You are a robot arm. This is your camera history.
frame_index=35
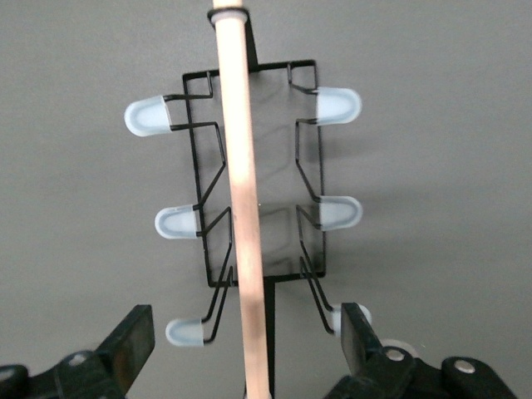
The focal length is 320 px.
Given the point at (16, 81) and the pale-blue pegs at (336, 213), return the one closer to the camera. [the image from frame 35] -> the pale-blue pegs at (336, 213)
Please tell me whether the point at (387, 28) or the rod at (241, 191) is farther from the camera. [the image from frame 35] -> the point at (387, 28)
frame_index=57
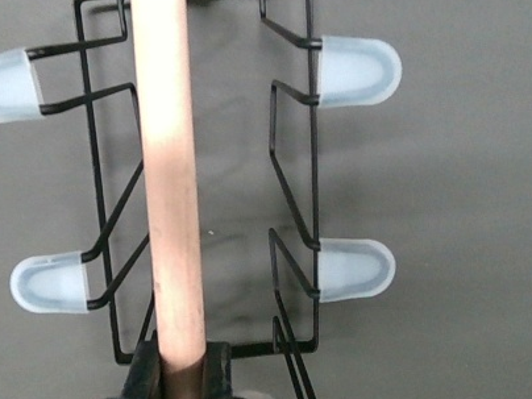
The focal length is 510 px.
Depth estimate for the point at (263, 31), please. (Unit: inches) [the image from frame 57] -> 11.8 inches
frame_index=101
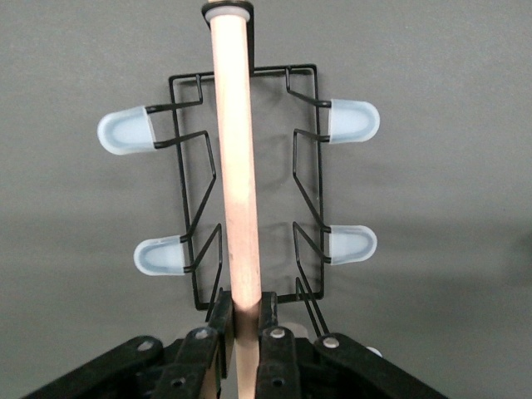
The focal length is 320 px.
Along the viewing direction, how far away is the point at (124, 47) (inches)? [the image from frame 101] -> 11.4 inches
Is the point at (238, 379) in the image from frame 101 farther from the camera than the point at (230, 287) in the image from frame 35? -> no
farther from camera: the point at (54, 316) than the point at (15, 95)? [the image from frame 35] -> yes
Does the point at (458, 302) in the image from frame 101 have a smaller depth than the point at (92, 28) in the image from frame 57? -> no
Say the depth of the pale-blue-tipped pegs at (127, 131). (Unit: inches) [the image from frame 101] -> 5.9 inches
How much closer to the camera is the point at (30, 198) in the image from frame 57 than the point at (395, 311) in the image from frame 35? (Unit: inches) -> 2.5 inches
